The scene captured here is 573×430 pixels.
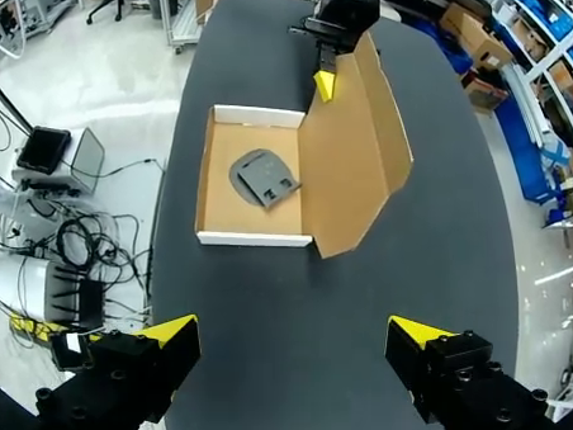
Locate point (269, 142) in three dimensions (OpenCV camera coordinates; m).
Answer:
(-0.027, -0.112, 0.403)

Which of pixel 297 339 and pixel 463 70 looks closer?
pixel 297 339

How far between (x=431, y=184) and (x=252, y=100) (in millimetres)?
356

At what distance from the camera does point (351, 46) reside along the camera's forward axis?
305mm

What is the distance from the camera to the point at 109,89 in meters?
1.208

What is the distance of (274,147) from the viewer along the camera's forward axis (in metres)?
0.401

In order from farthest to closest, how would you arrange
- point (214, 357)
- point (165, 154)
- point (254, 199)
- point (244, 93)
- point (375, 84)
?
point (165, 154), point (244, 93), point (254, 199), point (214, 357), point (375, 84)

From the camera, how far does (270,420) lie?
28.2 cm

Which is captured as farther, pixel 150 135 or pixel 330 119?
pixel 150 135

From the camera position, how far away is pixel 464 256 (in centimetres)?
40.9

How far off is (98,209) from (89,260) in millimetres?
218

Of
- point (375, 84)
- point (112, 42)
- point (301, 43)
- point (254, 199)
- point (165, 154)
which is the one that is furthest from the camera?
point (112, 42)

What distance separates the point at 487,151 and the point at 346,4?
0.520 metres

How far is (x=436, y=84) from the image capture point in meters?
0.555

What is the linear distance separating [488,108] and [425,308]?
2310 mm

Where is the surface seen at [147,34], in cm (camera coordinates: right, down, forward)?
(-99.9, -129.8, 140.2)

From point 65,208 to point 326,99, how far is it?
3.732 ft

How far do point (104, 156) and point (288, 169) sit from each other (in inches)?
41.64

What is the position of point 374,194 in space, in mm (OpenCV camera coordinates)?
(76, -18, 221)

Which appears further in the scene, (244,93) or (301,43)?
(301,43)

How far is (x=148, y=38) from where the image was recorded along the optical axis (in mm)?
1388

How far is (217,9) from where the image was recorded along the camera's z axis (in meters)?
0.510

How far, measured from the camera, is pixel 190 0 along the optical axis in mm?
1462
